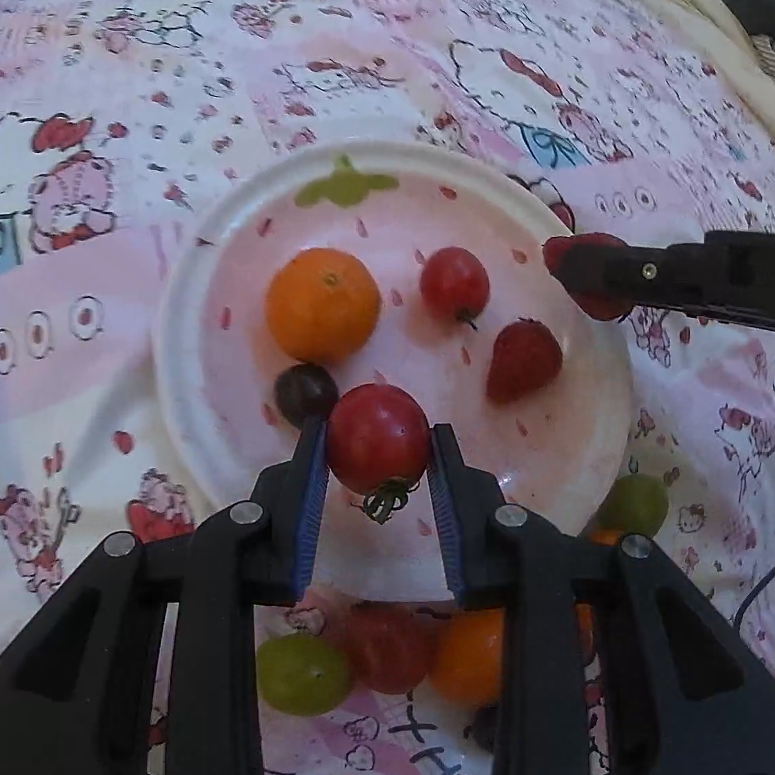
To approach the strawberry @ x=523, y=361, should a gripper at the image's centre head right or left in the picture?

Right

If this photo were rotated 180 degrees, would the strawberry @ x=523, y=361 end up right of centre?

No

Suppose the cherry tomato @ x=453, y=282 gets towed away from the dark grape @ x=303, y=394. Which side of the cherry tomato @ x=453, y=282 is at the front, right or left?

Right

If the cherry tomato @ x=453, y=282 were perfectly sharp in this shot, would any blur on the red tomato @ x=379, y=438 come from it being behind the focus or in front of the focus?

In front of the focus

